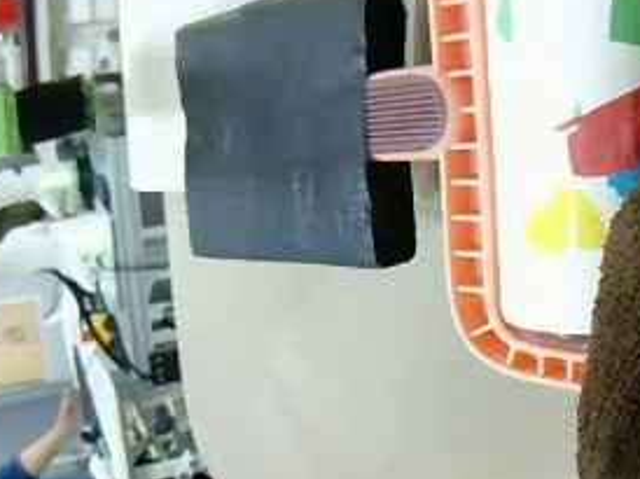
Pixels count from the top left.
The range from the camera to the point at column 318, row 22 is 23.7 centimeters.
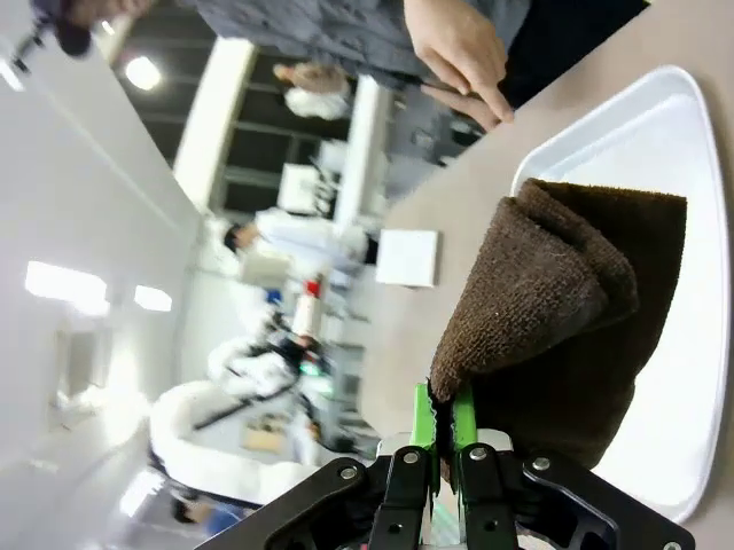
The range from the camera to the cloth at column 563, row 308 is 10.7 centimeters.
